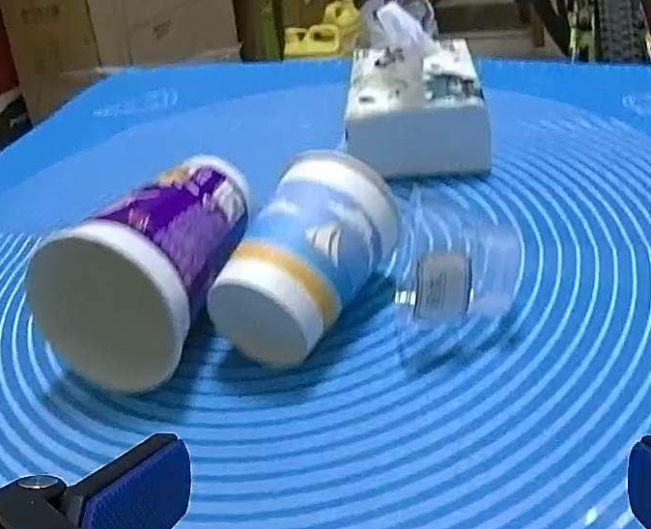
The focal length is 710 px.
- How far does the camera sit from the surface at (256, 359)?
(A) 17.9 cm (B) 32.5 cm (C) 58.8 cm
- (B)
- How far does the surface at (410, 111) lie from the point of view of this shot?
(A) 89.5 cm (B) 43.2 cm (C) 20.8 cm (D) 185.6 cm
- (B)
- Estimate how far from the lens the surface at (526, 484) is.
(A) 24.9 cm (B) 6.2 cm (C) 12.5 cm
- (A)
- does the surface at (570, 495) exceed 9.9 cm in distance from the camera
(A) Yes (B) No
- (A)
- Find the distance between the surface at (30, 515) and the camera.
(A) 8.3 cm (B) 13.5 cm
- (A)
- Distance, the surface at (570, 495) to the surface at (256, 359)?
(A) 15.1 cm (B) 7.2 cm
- (A)
